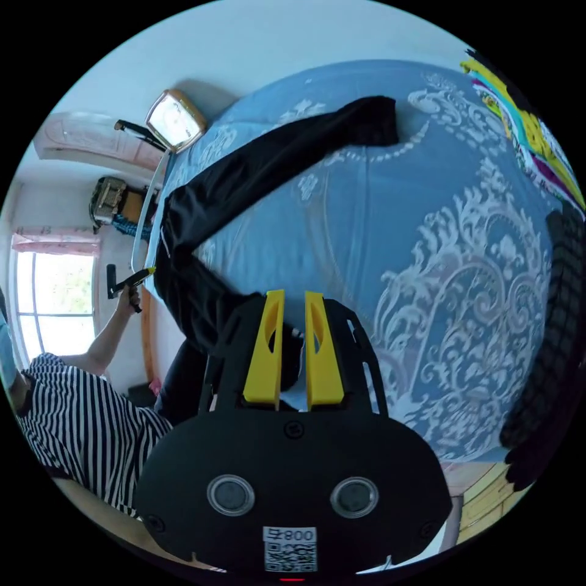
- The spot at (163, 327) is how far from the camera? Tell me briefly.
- The camera depth at the spot at (163, 327) is 192.7 cm.
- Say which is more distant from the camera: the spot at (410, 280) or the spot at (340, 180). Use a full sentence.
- When the spot at (410, 280) and the spot at (340, 180) are compared by camera distance, the farther is the spot at (340, 180).
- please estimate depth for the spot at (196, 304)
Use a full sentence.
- The spot at (196, 304) appears at a camera distance of 37.5 cm.
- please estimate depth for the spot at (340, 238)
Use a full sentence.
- The photo places the spot at (340, 238) at a depth of 21.6 cm.
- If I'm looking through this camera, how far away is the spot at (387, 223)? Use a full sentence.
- The range from the camera to the spot at (387, 223) is 18.3 cm.
